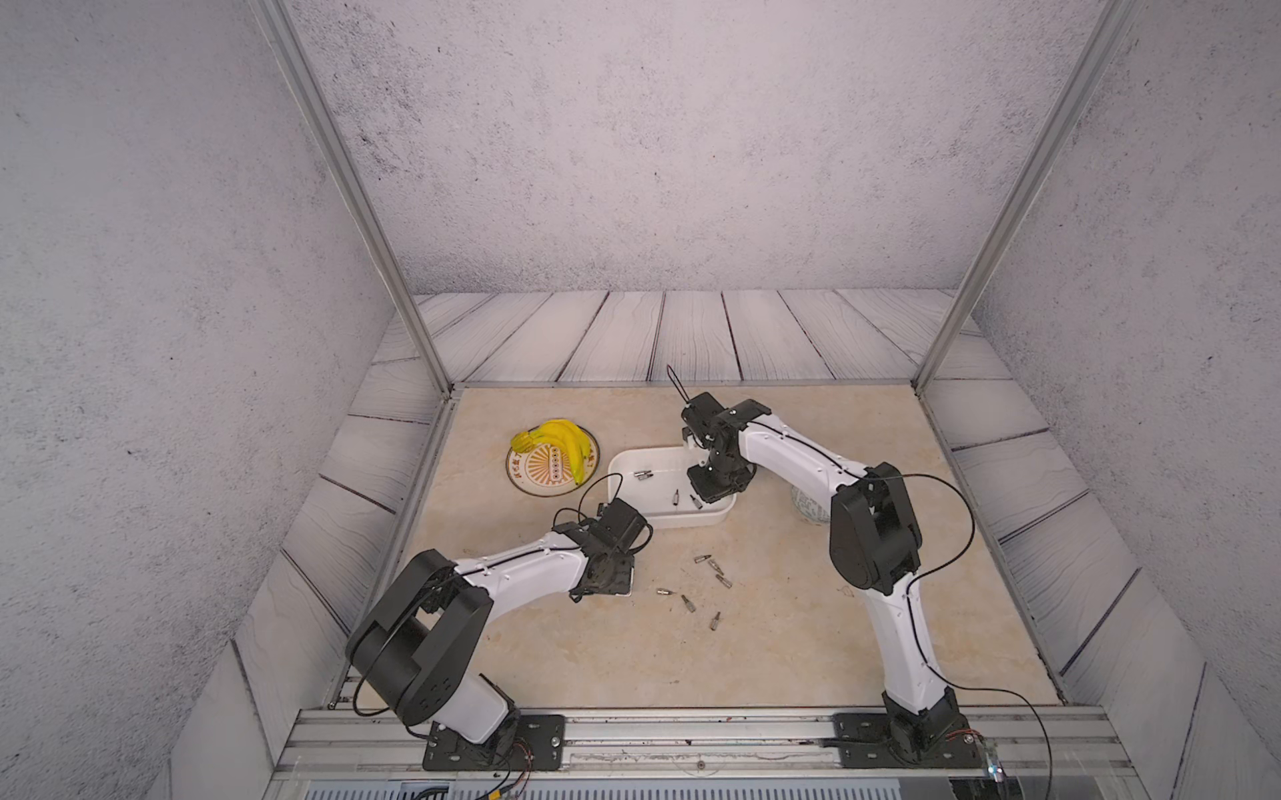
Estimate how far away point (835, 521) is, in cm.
56.9
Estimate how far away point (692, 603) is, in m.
0.885
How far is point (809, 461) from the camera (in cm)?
62.6
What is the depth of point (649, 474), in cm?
105.7
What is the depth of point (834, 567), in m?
0.619
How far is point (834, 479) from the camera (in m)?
0.593
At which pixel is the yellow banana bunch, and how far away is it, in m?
(576, 444), 1.033 m
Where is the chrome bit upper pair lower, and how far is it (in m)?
(726, 582), 0.903 m
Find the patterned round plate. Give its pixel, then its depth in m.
(544, 471), 1.064 m
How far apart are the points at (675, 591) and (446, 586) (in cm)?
49.5
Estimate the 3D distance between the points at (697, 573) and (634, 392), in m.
0.478
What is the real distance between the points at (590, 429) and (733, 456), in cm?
47.3
